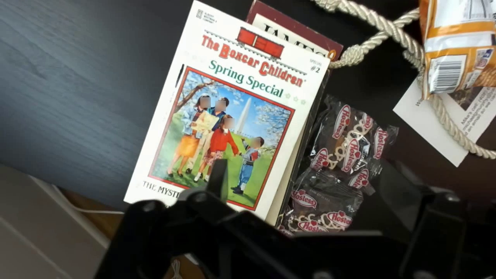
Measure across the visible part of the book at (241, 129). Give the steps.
Physical size ≈ 13.8 cm
Edge pixels: (158, 100), (293, 147)
Size in pixels = sqrt((293 - 158)^2 + (147 - 100)^2) = 143 px
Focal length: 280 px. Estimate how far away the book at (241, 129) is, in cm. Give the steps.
Depth = focal length * physical size / size in pixels = 280 * 13.8 / 143 = 27.0 cm
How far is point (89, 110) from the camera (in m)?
0.28
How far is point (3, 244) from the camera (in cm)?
55.8
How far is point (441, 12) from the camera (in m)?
0.27
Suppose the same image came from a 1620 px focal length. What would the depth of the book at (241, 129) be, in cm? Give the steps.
Depth = focal length * physical size / size in pixels = 1620 * 13.8 / 143 = 156.3 cm
